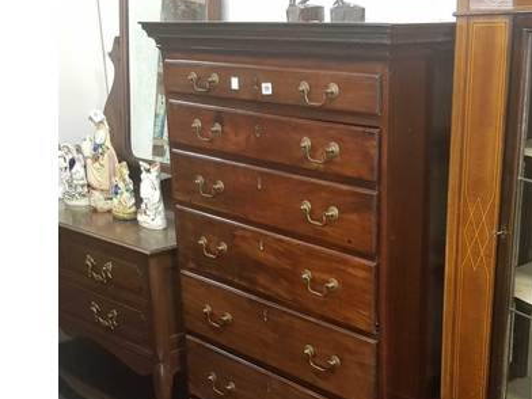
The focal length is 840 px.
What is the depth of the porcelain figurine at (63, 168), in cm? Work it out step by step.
Edges: (62, 144), (62, 199)
Actual size ≈ 19.8 cm
Size in the image = 199 - 144 = 55 px
Distance = focal length · actual size / size in the image = 840 · 19.8 / 55 = 302.4 cm
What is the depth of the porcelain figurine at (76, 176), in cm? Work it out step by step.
Edges: (70, 144), (76, 206)
Actual size ≈ 22.2 cm
Size in the image = √((76 - 70)² + (206 - 144)²) = 62 px
Distance = focal length · actual size / size in the image = 840 · 22.2 / 62 = 300.8 cm
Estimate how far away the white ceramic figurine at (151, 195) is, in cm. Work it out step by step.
Edges: (152, 162), (152, 230)
Actual size ≈ 21.4 cm
Size in the image = 230 - 162 = 68 px
Distance = focal length · actual size / size in the image = 840 · 21.4 / 68 = 264.4 cm
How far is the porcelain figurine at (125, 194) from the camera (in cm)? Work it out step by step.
Edges: (124, 161), (124, 220)
Actual size ≈ 19.4 cm
Size in the image = 220 - 161 = 59 px
Distance = focal length · actual size / size in the image = 840 · 19.4 / 59 = 276.2 cm
